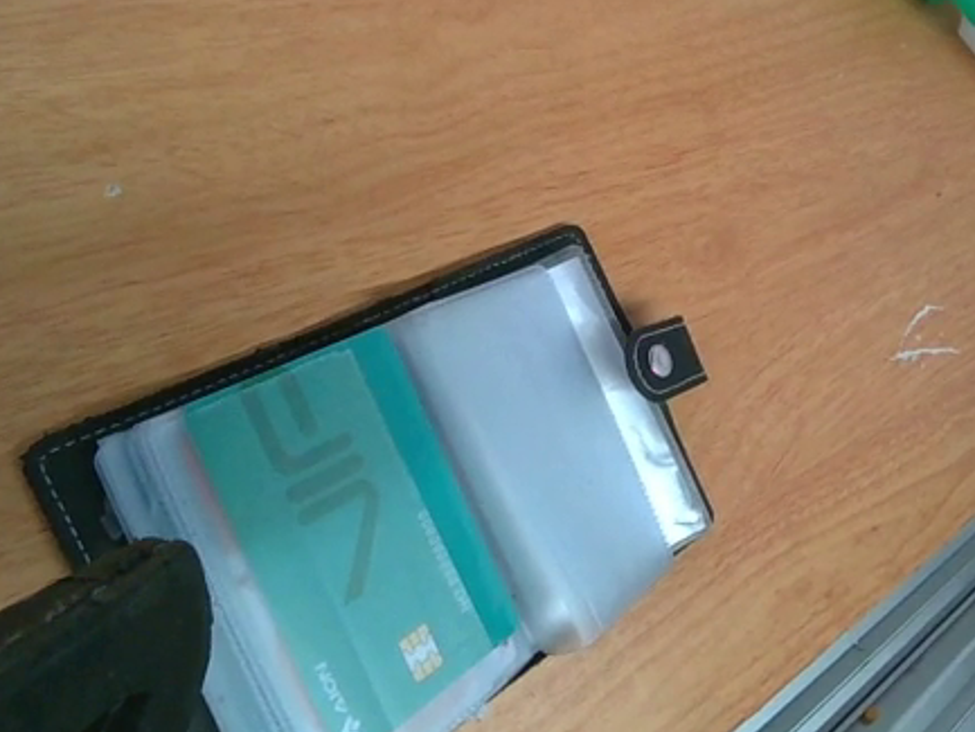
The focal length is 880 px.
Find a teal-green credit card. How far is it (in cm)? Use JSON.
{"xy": [320, 456], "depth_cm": 20.2}
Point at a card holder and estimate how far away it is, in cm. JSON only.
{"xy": [636, 368], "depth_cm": 24.1}
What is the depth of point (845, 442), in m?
0.328
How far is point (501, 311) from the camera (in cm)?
24.1
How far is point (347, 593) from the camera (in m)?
0.198
